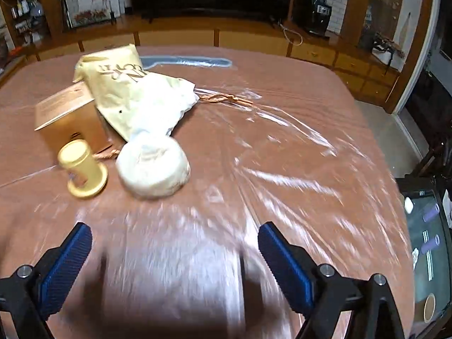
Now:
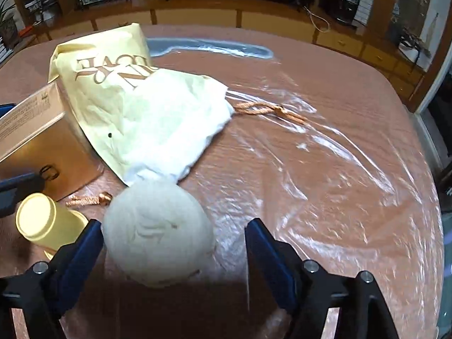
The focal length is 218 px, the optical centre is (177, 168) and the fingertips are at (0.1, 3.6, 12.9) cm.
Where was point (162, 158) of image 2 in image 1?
[154, 124]
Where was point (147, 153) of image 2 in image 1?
[144, 122]
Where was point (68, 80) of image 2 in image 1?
[93, 78]
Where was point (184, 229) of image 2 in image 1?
[170, 154]
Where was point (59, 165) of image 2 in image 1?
[84, 134]
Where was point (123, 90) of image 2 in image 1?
[130, 83]
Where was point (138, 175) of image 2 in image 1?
[138, 135]
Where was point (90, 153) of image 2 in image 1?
[104, 128]
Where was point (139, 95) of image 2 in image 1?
[139, 87]
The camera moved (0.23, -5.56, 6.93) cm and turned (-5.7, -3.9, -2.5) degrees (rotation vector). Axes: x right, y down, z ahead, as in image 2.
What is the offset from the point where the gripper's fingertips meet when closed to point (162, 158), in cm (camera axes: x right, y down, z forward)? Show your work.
Match in image 1: (154, 124)
Lens distortion: small
Corrected for the turn = (154, 124) rotated by (5.7, 3.9, 2.5) degrees = (171, 100)
Parallax in y = 100 - 158 = -58 px
Pixels from centre = 100 - 168 = -68 px
Depth = (focal length * move down - pixels from centre * move ahead) / parallax = (218 * (-5.56) - (-68) * 6.93) / (-58) = (-1212.08 - (-471.24)) / (-58) = -740.84 / (-58) = 12.8 cm
Right of the camera = (x - centre x) * depth / focal length = (162 - 177) * 12.8 / 218 = -0.9 cm
Down from the camera = (y - centre y) * depth / focal length = (158 - 168) * 12.8 / 218 = -0.6 cm
Offset = (right, down, depth) - fingertips = (-0.9, -0.6, 12.8) - (0.1, 3.6, 12.9) = (-1.0, -4.2, -0.1) cm
Between the fingers? no
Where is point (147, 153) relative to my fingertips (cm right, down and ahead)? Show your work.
Match in image 1: (144, 122)
Lens distortion: small
Corrected for the turn = (144, 122) rotated by (5.7, 3.9, 2.5) degrees = (161, 98)
Parallax in y = 98 - 153 = -55 px
Pixels from centre = 98 - 168 = -70 px
Depth = (focal length * move down - pixels from centre * move ahead) / parallax = (218 * (-5.56) - (-70) * 6.93) / (-55) = (-1212.08 - (-485.1)) / (-55) = -726.98 / (-55) = 13.2 cm
Right of the camera = (x - centre x) * depth / focal length = (147 - 177) * 13.2 / 218 = -1.8 cm
Down from the camera = (y - centre y) * depth / focal length = (153 - 168) * 13.2 / 218 = -0.9 cm
Offset = (right, down, depth) - fingertips = (-1.8, -0.9, 13.2) - (0.1, 3.6, 12.9) = (-1.9, -4.5, 0.3) cm
Between the fingers? no
